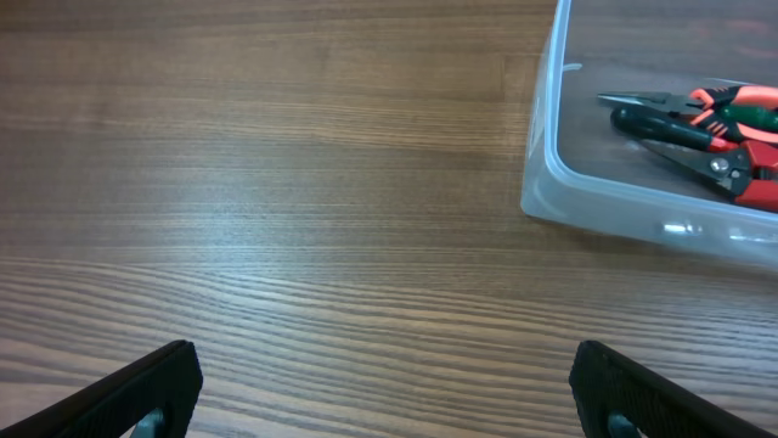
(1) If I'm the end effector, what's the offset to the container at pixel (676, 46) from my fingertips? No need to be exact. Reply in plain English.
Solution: Should be 0.26 metres to the right, 0.06 metres up and 0.32 metres forward.
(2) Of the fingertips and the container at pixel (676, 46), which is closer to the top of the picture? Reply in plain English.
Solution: The container at pixel (676, 46) is nearer the top of the picture than the fingertips.
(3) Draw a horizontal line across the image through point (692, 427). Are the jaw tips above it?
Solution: Yes.
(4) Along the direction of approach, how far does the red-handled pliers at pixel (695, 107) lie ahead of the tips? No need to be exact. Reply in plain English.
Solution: About 0.26 metres, forward only.
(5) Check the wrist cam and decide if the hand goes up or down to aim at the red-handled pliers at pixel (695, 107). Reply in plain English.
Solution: Up, toward the red-handled pliers at pixel (695, 107).
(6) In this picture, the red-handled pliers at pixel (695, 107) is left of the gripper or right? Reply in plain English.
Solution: It's right for the red-handled pliers at pixel (695, 107).
